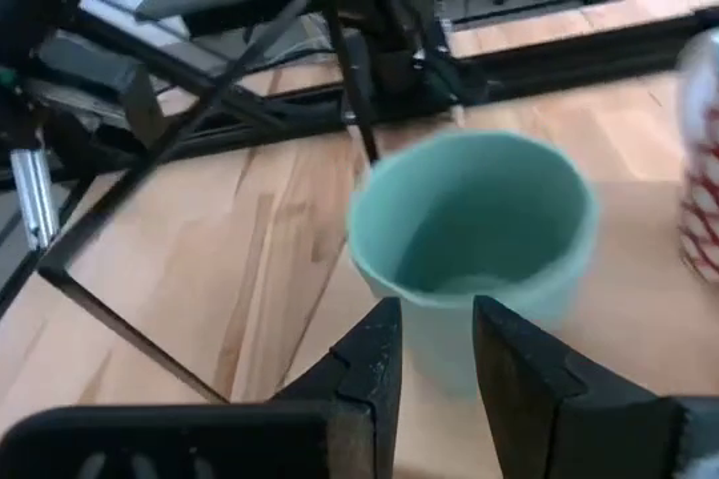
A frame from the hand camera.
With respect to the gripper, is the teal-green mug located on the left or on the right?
From what I can see, right.

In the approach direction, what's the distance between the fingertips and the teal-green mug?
That'd be 10.4cm.

